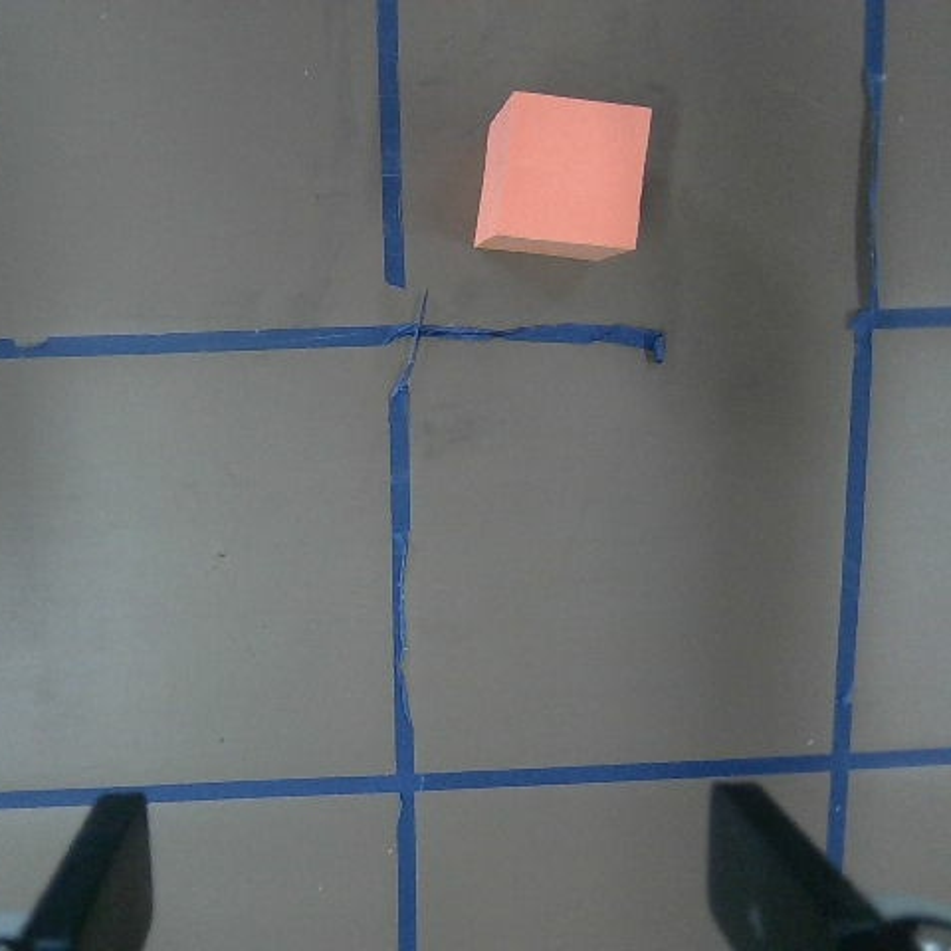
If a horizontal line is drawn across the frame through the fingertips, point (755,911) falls below it.
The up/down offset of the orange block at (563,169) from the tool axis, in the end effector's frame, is 16 centimetres up.
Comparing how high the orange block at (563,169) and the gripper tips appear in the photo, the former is higher.
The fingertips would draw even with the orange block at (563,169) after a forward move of 25 centimetres.
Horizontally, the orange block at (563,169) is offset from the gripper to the right.
